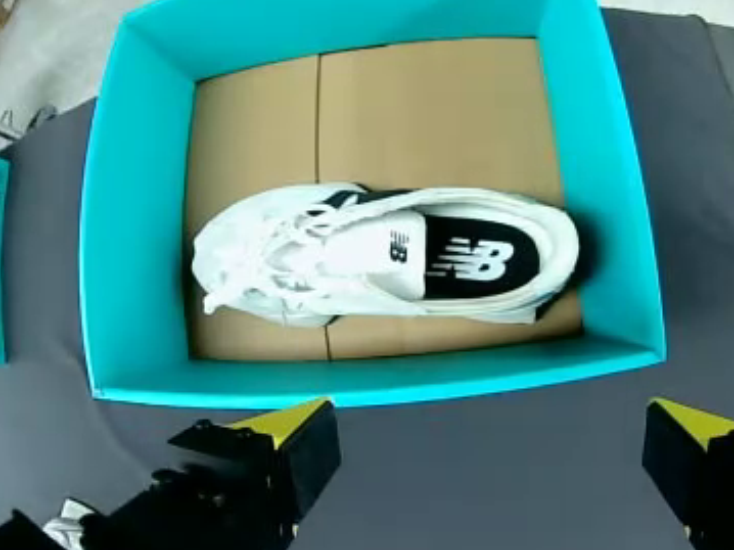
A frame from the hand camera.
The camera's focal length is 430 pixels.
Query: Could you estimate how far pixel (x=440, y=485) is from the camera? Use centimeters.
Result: It's roughly 33.8 centimeters from the lens.
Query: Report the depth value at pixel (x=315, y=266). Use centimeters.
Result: Roughly 27.6 centimeters from the viewpoint.
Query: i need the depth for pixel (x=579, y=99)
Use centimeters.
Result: Pixel (x=579, y=99) sits about 25.6 centimeters away.
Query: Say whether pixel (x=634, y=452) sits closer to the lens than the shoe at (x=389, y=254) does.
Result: No.
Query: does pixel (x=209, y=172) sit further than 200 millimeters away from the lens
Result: Yes.
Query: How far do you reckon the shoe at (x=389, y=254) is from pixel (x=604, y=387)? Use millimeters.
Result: Roughly 218 millimeters.
